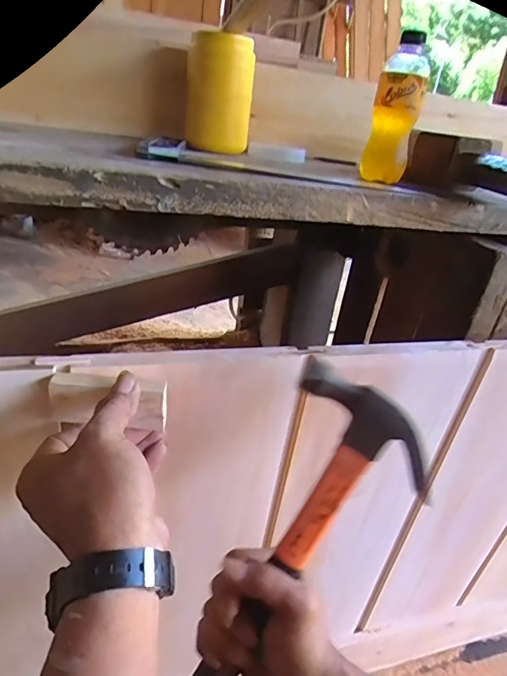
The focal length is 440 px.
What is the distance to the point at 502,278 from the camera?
60.7cm

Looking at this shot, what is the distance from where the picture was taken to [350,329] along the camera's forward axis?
3.379ft

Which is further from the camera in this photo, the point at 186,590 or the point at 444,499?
the point at 444,499

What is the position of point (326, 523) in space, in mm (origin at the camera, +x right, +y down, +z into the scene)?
(57, 144, 344)

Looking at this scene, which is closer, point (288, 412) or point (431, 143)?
point (288, 412)

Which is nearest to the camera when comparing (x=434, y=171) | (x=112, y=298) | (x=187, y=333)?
(x=434, y=171)

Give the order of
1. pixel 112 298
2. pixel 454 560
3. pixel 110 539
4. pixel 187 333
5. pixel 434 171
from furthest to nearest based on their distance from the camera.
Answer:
pixel 187 333, pixel 112 298, pixel 454 560, pixel 434 171, pixel 110 539

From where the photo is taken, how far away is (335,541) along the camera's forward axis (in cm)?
59.1

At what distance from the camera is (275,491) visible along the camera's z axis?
0.49m

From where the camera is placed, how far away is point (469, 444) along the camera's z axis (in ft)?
1.92

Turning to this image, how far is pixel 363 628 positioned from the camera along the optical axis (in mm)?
765

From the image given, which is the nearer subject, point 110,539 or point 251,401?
point 110,539

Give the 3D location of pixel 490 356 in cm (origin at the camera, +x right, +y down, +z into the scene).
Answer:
(25.8, 2.0, 48.3)

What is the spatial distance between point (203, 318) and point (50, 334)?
1.21 metres

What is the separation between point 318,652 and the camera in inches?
12.84

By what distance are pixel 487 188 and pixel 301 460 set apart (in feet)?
1.35

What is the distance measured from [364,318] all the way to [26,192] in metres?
0.74

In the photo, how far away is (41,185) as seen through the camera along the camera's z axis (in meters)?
0.39

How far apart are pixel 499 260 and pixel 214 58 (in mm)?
469

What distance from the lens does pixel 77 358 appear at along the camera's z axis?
354 mm

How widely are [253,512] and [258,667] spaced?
170 mm

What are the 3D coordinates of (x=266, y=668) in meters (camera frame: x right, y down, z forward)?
(0.010, 0.254, 0.340)

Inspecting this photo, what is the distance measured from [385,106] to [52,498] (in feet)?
1.82
